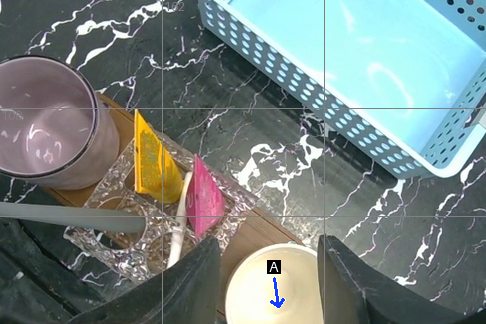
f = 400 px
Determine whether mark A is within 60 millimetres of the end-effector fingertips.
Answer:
no
